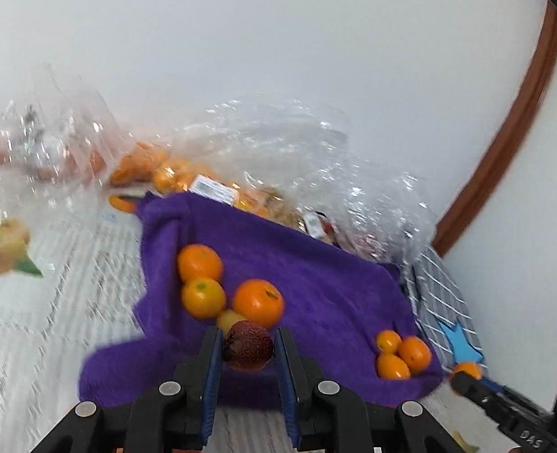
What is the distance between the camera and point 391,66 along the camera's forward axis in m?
0.42

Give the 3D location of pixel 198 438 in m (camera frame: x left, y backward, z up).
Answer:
(0.020, -0.056, -0.056)

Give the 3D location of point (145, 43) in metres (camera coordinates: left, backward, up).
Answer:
(0.174, -0.299, 0.268)

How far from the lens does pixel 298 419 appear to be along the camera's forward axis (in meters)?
0.07

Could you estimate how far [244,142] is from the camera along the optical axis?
0.40 meters

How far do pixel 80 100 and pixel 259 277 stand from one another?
277 millimetres

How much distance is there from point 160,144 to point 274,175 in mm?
174

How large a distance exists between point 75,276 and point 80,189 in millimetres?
103

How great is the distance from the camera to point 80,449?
0.04m

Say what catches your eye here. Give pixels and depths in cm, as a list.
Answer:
- purple towel (311,276): 34.2 cm
- dark red lychee (249,345): 10.8 cm

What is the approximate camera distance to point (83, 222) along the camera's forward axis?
217 mm

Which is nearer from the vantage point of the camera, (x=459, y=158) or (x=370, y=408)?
(x=370, y=408)

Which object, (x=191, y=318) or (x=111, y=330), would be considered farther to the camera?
(x=191, y=318)

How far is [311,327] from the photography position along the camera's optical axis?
264 mm

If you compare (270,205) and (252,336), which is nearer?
(252,336)

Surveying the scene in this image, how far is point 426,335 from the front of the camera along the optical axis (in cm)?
34.9

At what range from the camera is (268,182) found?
41.4cm

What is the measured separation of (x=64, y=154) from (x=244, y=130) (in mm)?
253
